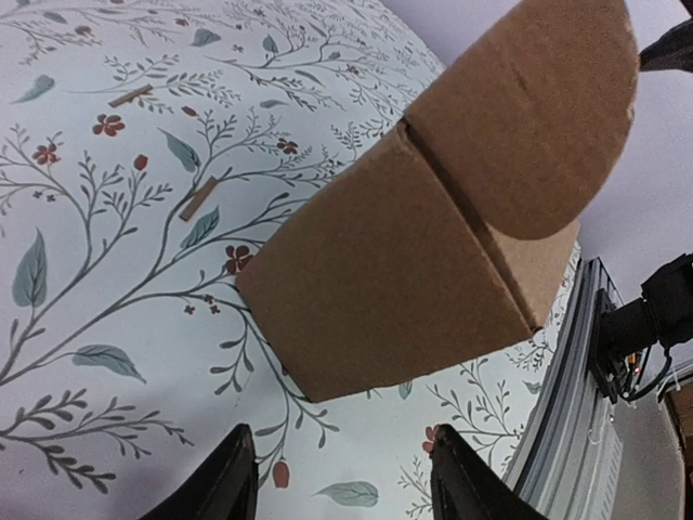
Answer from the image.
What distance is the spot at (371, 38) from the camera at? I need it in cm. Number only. 41.2
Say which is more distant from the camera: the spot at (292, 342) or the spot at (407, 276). spot at (292, 342)
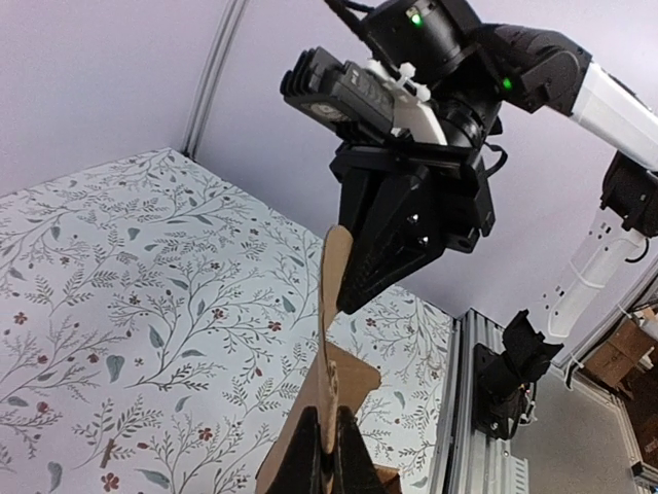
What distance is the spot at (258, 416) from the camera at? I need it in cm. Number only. 32.8
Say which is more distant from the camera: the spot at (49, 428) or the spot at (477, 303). spot at (477, 303)
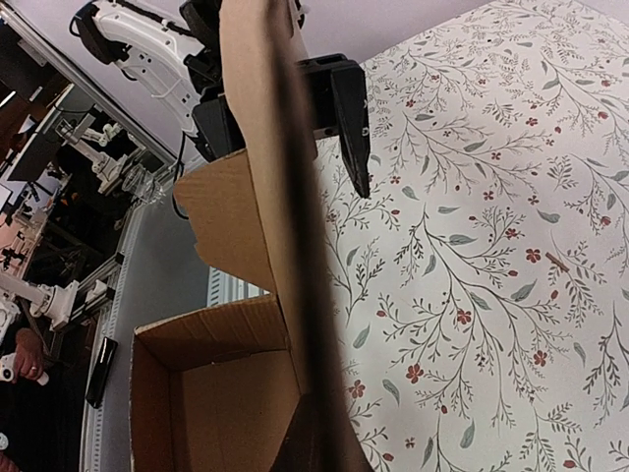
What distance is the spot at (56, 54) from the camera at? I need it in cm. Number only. 56.3
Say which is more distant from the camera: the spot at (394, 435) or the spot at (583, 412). spot at (394, 435)
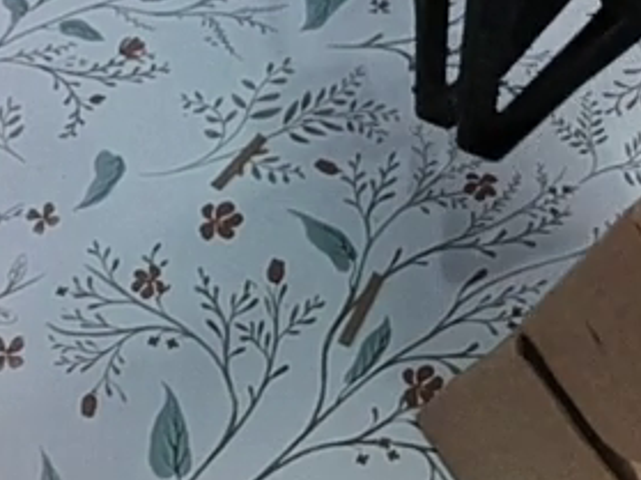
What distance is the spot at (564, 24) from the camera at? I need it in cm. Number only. 35.8
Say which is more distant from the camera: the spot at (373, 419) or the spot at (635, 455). spot at (373, 419)
